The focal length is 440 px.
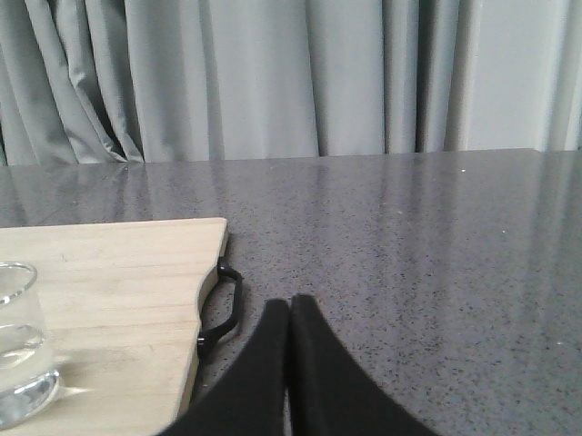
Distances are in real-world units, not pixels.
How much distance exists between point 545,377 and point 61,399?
0.247 metres

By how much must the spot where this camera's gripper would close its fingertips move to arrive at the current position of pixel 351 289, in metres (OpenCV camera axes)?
(0.043, 0.030, 0.219)

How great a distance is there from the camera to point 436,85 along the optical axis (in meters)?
0.719

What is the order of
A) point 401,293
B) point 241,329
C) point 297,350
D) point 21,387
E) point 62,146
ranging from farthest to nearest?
point 62,146, point 401,293, point 241,329, point 21,387, point 297,350

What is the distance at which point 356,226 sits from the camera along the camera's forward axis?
45.3 cm

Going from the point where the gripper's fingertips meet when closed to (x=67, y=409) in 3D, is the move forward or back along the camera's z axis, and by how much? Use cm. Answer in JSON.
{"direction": "forward", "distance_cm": 9.0}

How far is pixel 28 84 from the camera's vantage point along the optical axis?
2.289 feet

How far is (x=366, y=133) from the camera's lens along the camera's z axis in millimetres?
739

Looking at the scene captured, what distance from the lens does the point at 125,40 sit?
69.0 centimetres

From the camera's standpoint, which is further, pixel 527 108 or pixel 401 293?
pixel 527 108

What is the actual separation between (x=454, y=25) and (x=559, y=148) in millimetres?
265

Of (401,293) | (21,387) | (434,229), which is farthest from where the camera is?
(434,229)

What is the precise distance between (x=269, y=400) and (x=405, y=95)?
0.704 m

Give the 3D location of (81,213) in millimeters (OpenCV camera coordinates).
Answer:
(-248, 6, 523)

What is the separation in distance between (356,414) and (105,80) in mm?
728

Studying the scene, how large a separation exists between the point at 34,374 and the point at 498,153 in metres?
0.688

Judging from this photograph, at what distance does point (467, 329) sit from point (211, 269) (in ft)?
0.599

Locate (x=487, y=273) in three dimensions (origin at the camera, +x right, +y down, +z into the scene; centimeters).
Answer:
(15.2, 5.2, 35.2)

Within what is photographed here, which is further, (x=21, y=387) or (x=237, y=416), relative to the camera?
(x=21, y=387)

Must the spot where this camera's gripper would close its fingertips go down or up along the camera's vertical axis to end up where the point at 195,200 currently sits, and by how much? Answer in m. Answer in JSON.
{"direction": "up", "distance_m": 0.042}

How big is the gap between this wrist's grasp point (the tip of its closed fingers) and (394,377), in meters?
0.153

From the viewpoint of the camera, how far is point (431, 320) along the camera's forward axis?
29.5 centimetres

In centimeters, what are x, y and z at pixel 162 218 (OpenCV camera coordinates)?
(-14.7, 1.1, 49.6)

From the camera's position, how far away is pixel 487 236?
1.369 feet

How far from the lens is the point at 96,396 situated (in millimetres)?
214

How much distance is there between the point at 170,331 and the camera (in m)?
0.260

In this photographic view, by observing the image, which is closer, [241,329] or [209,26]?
[241,329]
